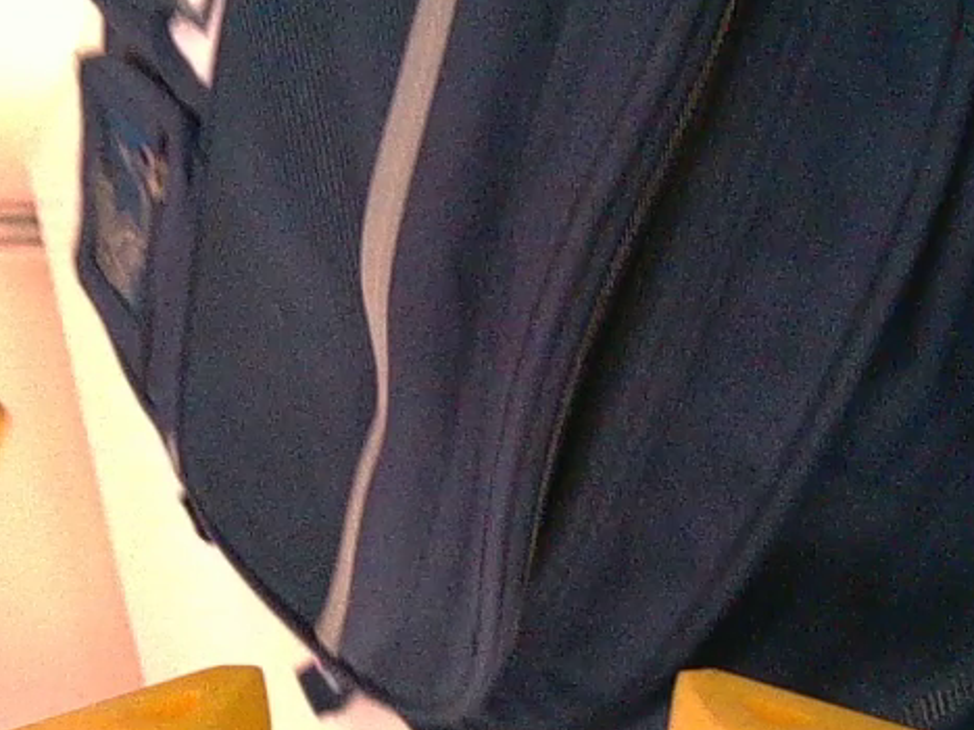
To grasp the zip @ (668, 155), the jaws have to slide right.
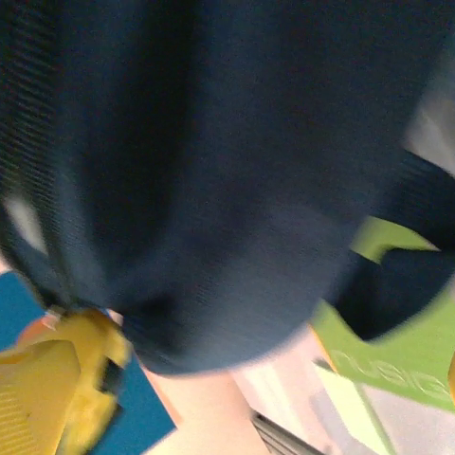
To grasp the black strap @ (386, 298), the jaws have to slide right.
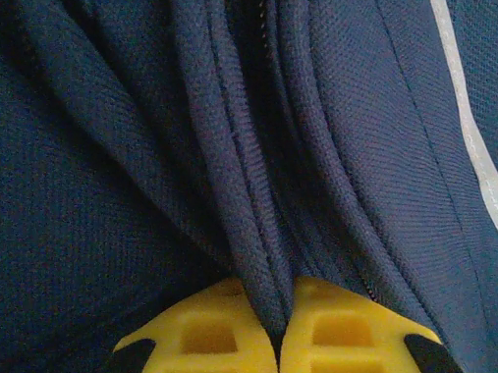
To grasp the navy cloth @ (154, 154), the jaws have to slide left.
